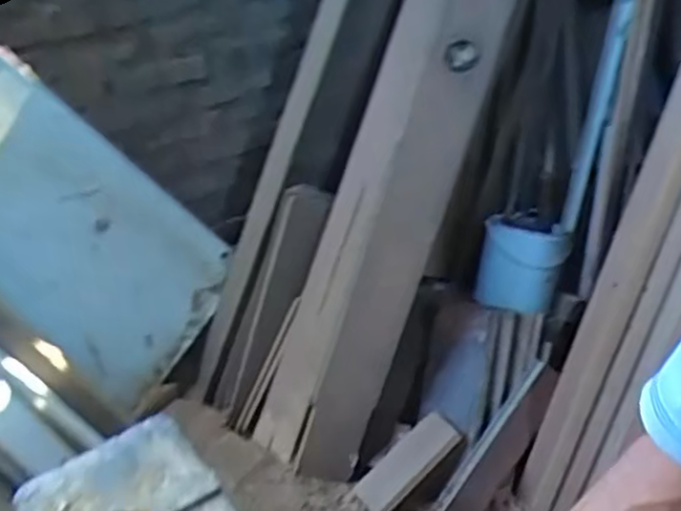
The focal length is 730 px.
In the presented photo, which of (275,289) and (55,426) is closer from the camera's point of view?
(55,426)

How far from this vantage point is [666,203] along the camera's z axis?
120.1 centimetres

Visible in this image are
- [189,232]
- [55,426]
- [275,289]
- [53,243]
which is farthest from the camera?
[275,289]

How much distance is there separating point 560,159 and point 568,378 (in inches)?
21.58

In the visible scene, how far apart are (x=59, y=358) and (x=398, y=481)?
65.2cm

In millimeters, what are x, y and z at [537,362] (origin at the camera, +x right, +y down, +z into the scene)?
(389, 212, 1422)

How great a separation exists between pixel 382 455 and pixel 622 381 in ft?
1.532

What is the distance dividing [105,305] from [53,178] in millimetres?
268

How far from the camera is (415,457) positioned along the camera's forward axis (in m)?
1.379

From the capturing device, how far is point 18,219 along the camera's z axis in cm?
125.7

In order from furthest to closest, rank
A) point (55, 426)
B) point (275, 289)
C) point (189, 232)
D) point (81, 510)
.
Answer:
point (275, 289) > point (189, 232) > point (55, 426) > point (81, 510)

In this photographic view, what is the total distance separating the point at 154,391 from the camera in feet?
5.046

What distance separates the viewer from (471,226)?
159.2 centimetres

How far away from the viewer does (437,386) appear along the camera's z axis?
56.61 inches

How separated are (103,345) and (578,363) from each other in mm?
895

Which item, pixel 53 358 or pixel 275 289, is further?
pixel 275 289

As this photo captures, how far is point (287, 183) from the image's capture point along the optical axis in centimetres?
141.8

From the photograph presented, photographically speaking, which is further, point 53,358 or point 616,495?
point 53,358

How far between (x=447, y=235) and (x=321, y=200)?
0.318 metres

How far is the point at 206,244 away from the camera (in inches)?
58.58

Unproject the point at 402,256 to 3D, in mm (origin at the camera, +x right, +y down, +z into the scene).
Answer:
(139, 3, 1620)

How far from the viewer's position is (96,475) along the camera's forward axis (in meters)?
0.790

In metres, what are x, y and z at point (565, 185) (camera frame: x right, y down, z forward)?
(0.505, -0.155, 1.628)
